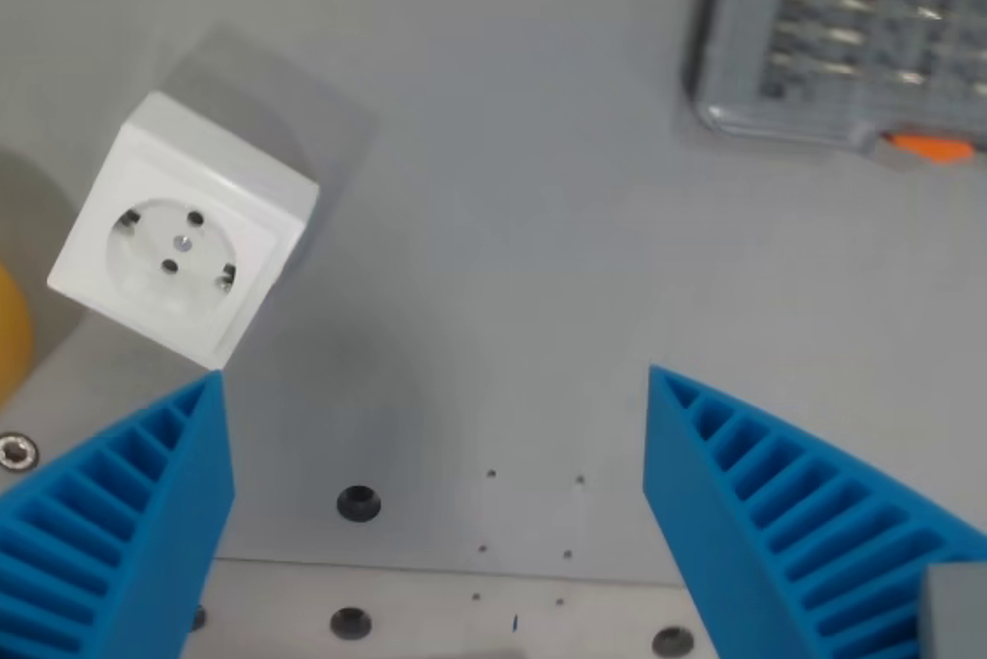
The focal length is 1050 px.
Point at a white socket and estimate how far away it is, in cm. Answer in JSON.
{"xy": [193, 219], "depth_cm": 34.2}
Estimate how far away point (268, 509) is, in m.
0.43
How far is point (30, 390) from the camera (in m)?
0.40
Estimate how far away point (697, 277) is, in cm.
38.8
